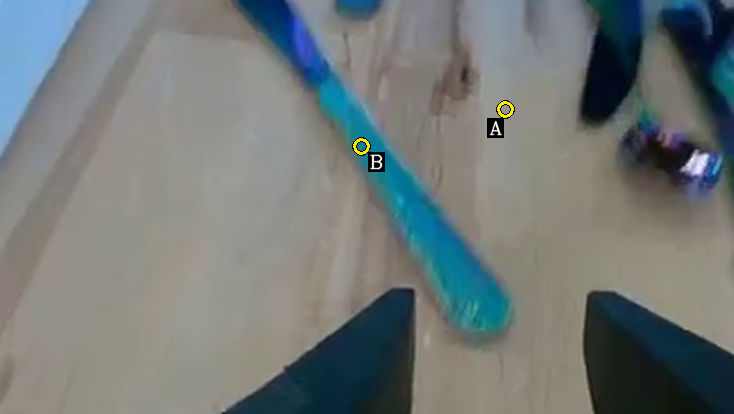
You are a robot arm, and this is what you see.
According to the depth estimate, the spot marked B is 9 in from the camera.
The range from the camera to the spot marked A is 10 in.
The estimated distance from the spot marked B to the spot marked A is 2 in.
